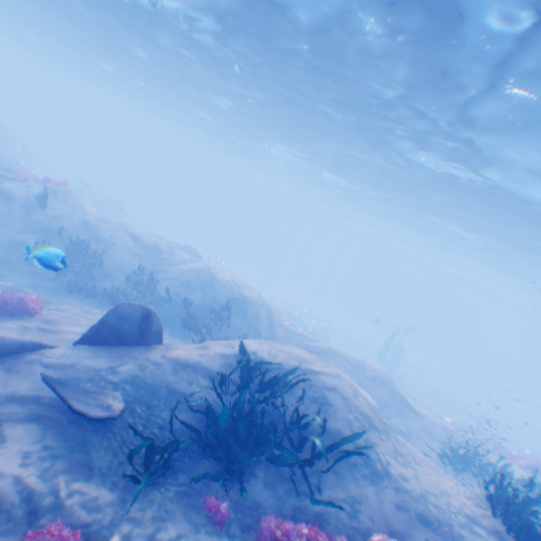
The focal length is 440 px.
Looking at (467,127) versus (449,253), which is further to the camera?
(449,253)

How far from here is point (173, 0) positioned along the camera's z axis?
18.2 m

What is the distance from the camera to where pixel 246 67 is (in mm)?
22268

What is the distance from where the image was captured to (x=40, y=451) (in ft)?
18.7

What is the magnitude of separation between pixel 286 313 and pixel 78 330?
3182 cm

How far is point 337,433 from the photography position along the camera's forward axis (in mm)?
8108

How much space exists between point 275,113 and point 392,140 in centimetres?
798

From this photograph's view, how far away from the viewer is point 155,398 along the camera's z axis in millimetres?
7578

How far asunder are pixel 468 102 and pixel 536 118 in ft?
7.04

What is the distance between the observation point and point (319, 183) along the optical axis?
147ft

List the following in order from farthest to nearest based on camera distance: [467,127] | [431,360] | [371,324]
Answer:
[371,324] → [431,360] → [467,127]

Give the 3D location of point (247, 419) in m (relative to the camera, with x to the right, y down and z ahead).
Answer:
(-0.39, 2.34, 6.97)

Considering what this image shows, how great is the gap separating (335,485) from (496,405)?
164ft

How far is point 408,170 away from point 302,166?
1433cm

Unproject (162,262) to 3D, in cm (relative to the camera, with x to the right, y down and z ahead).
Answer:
(-481, -35, 1888)

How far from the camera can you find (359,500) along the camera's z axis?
7.19 metres

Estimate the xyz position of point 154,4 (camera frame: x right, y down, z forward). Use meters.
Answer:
(-4.86, -11.01, 17.59)

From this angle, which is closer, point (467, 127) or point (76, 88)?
point (467, 127)

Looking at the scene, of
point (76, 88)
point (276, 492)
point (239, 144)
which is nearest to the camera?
point (276, 492)

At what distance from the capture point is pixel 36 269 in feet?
53.4

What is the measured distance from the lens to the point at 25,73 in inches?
2577

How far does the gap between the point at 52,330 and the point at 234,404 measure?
4454mm

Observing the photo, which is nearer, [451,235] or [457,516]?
[457,516]
